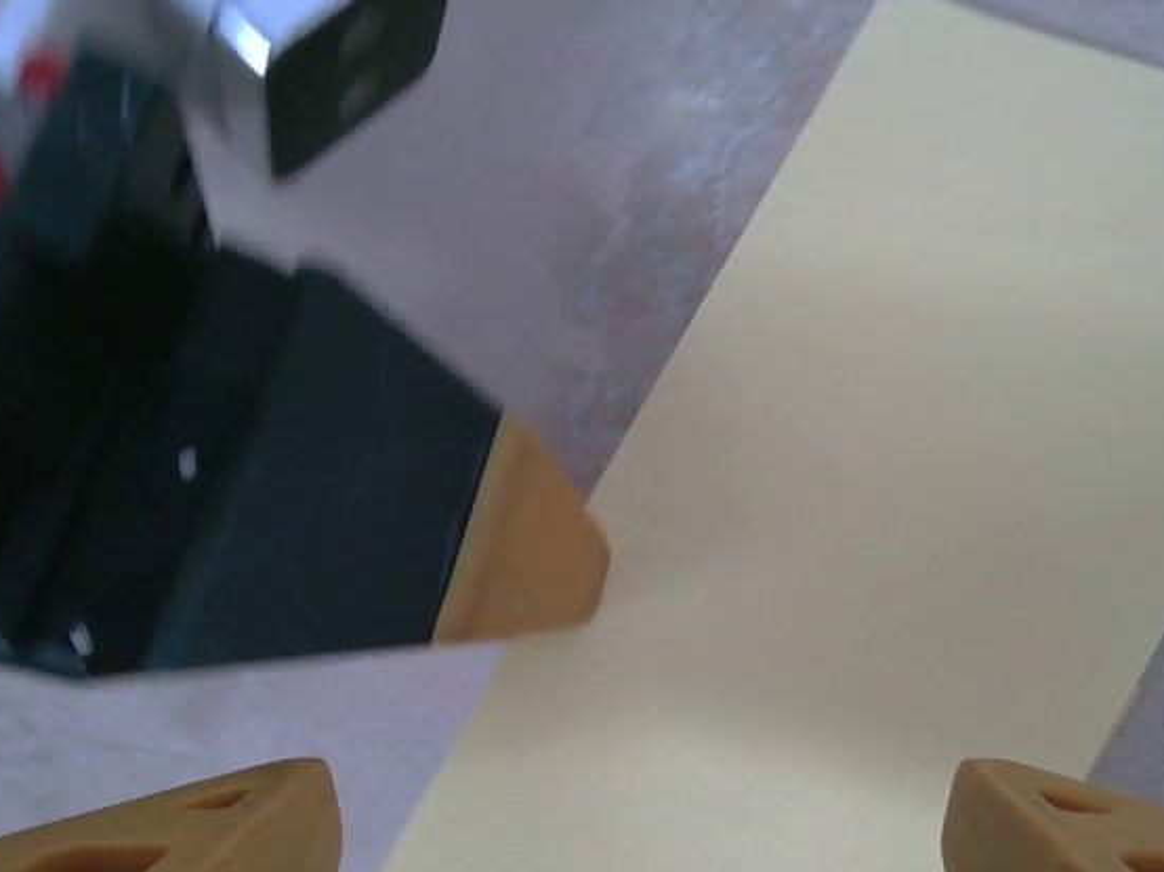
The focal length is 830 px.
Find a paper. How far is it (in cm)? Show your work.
Position in the image: (938, 461)
Endpoints: (649, 401), (1137, 674)
Size in pixels = √((1137 − 649)² + (674 − 401)²) = 559 px
True size ≈ 11.2 cm
Distance = focal length × true size / size in pixels = 830 × 11.2 / 559 = 16.6 cm
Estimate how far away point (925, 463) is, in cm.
16.6
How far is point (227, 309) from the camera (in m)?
0.112
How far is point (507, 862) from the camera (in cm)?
18.8
